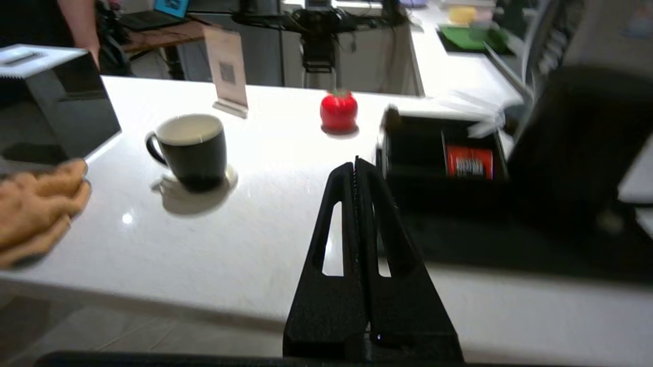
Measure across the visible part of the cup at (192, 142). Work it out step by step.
Real span ≈ 11.5 cm
Opposite edges: (170, 119), (224, 177)
Apparent span = √((224 − 170)² + (177 − 119)²) = 79 px
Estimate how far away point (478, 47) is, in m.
1.05
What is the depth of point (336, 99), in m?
0.61
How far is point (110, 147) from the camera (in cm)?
59.7
